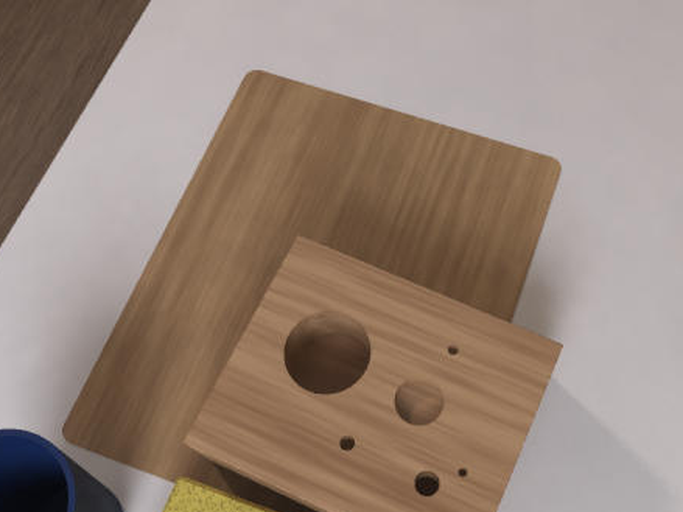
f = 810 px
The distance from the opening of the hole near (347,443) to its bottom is 0.3 inches.
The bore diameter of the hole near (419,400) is 1.0 inches.
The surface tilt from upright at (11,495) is 7 deg.
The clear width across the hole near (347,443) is 0.3 inches.
